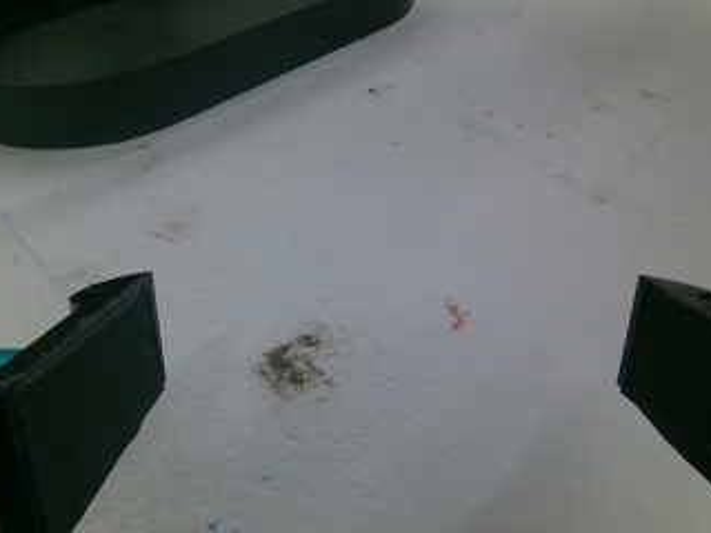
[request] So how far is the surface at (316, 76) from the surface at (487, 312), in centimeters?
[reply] 16.1 centimeters.
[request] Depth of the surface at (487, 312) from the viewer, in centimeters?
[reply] 16.6 centimeters.
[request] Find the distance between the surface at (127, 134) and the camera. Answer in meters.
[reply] 0.211 meters.
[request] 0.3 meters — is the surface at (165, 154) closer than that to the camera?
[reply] Yep.
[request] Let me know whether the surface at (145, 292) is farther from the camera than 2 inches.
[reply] Yep.
